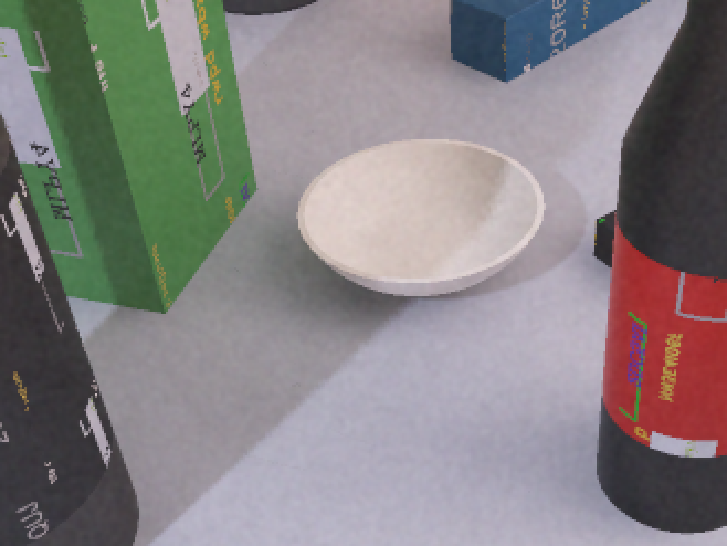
How far from the camera would you say the bottle at x=721, y=204 is (inches)? Answer: about 11.7 inches
What's nearer the camera in this picture, the bowl at x=420, y=215 or the point at x=47, y=496? Answer: the point at x=47, y=496
Estimate the camera's range to the point at x=213, y=189. Measure in inches. Answer: about 20.8 inches
Is the point at x=160, y=250 nearer than 14 inches to the camera or not? Answer: nope
Depth to the point at x=32, y=295, please. Measure in inches. Answer: about 12.8 inches
How much more distant than the point at x=683, y=122 is the point at x=246, y=195 (inches)? Answer: about 10.4 inches
